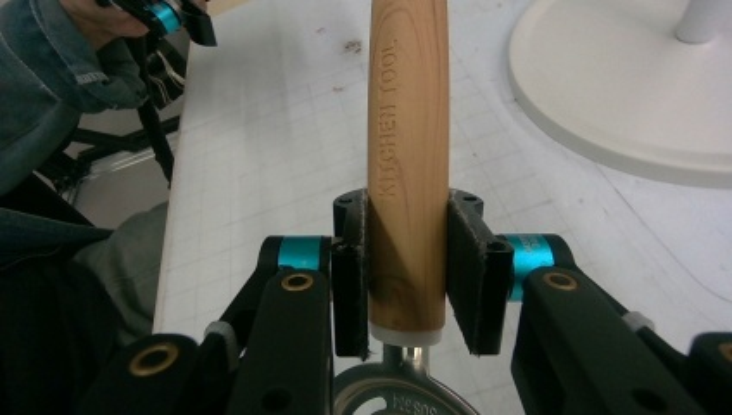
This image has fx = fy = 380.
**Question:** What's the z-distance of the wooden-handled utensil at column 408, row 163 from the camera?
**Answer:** Approx. 8.5 cm

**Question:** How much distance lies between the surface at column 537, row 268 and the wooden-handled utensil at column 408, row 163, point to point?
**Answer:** Approx. 3.5 cm

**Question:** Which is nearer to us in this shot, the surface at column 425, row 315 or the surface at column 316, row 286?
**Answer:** The surface at column 316, row 286

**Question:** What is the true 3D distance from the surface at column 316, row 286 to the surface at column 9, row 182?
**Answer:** Approx. 45.9 cm

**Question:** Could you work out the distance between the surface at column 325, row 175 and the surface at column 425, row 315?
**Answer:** Approx. 17.9 cm

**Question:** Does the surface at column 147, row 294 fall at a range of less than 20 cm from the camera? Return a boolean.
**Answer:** False

